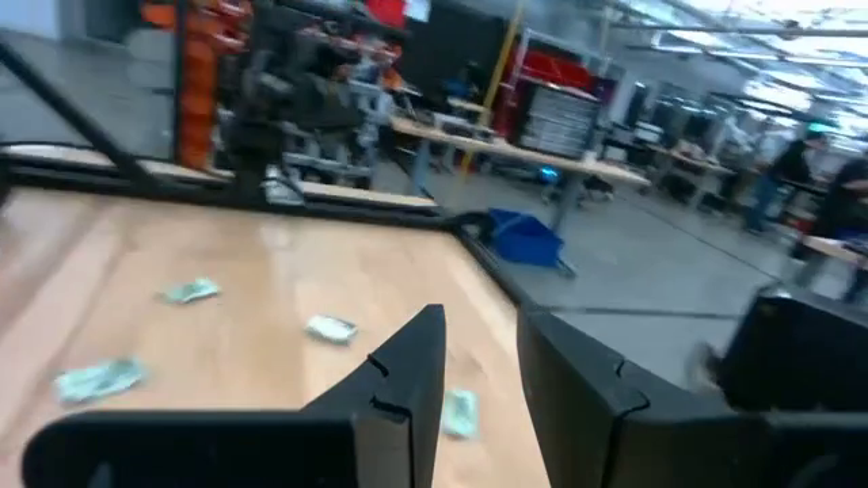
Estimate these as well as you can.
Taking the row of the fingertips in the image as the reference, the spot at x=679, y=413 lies below it.
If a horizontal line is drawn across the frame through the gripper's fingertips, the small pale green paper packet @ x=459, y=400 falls below it.
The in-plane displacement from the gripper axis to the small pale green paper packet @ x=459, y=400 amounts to 1.1 cm to the right and 23.1 cm down.
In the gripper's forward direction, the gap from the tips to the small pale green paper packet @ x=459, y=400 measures 24.8 cm.
